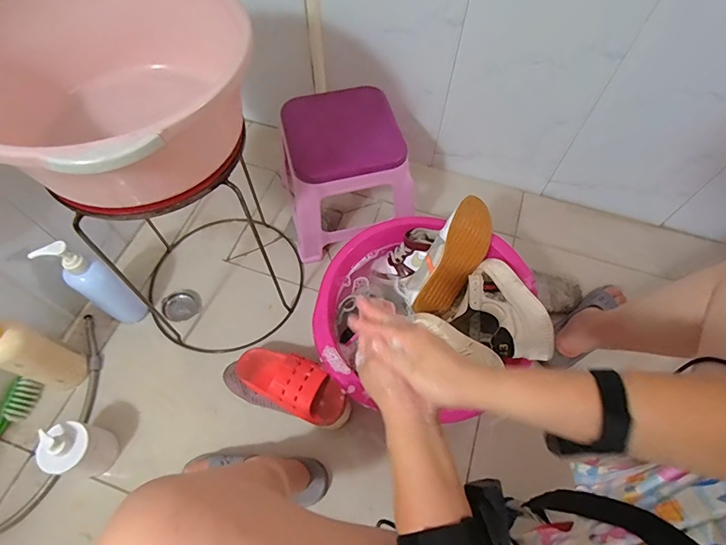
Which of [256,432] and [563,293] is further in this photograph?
[563,293]

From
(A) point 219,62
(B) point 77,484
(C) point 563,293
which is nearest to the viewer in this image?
(A) point 219,62

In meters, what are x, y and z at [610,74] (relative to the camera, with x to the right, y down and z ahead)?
(0.486, -0.388, 0.818)

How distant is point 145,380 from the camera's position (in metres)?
0.879

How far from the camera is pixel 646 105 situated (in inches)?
34.02

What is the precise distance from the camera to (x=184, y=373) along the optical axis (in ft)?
2.903

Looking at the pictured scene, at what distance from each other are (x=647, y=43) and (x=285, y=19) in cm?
71.0

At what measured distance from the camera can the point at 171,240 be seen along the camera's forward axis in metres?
1.022

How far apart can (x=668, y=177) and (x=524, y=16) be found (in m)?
0.549

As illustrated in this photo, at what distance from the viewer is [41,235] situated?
2.635 feet

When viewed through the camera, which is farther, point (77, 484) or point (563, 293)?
point (563, 293)

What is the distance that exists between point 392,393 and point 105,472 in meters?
0.688

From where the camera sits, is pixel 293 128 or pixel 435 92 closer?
pixel 293 128

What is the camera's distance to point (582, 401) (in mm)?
358

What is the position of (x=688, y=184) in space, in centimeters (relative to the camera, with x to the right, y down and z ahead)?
(78.1, -21.1, 100.1)

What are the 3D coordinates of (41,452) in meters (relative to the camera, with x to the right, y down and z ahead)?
(-0.531, 0.297, 0.691)

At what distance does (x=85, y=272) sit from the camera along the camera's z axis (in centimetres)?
79.2

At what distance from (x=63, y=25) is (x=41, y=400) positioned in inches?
28.20

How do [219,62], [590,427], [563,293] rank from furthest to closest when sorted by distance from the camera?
[563,293] > [219,62] > [590,427]

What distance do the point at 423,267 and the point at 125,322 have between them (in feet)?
2.172

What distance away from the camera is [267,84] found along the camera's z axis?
3.420ft

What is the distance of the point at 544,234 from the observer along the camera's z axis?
3.539 feet

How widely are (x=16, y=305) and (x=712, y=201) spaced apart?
1572mm
